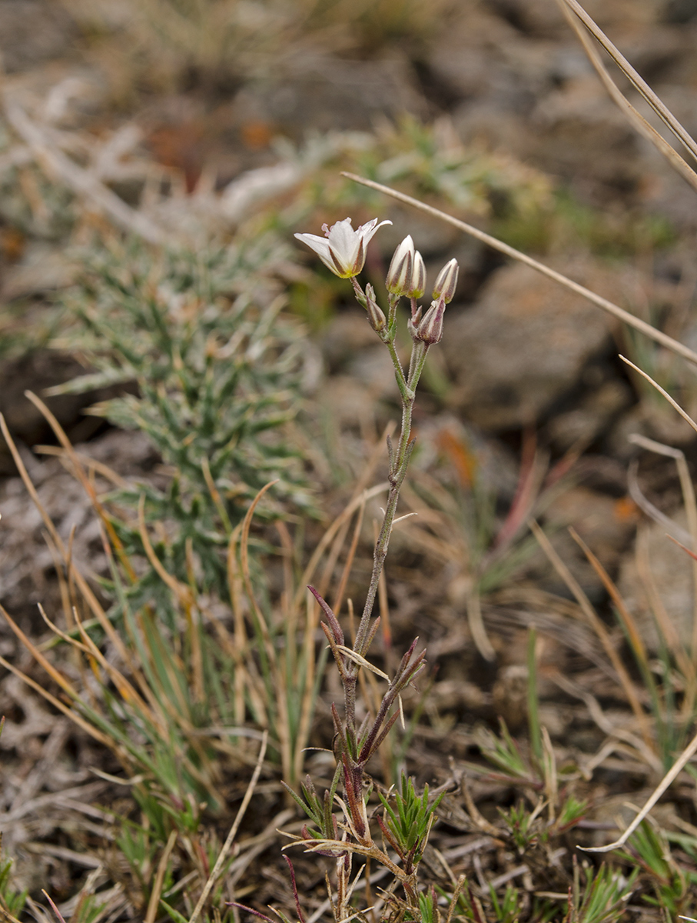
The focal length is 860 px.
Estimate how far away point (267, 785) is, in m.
0.194
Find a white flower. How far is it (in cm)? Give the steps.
Pixel: (342, 245)
Opposite edges: (310, 249), (391, 223)
Span in the image = √((391 − 310)² + (249 − 223)²) = 85 px
True span ≈ 1.3 cm
Depth = focal length × true span / span in the image = 860 × 1.3 / 85 = 13.2 cm
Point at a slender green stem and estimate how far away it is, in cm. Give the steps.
Pixel: (393, 488)
Opposite edges: (352, 671), (419, 341)
Span in the image = √((419 − 352)² + (671 − 341)²) = 337 px
True span ≈ 5.3 cm
Depth = focal length × true span / span in the image = 860 × 5.3 / 337 = 13.5 cm
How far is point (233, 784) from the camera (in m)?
0.199
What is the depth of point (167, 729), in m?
0.187
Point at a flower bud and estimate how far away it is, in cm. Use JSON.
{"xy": [400, 268], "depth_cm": 13.3}
